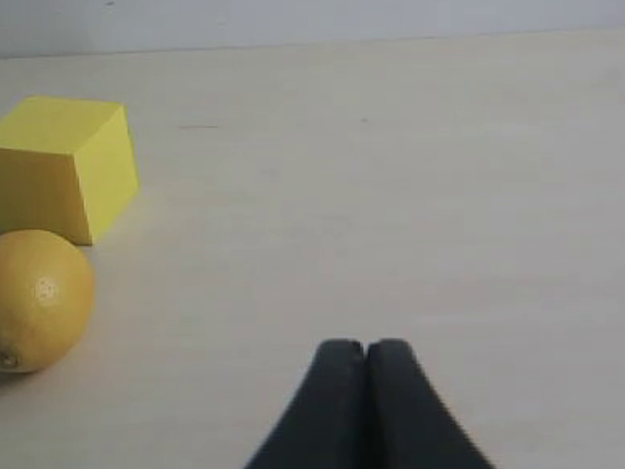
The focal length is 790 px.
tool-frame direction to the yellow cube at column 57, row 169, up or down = Down.
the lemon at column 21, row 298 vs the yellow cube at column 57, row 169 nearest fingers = The lemon.
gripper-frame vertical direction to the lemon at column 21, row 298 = Down.
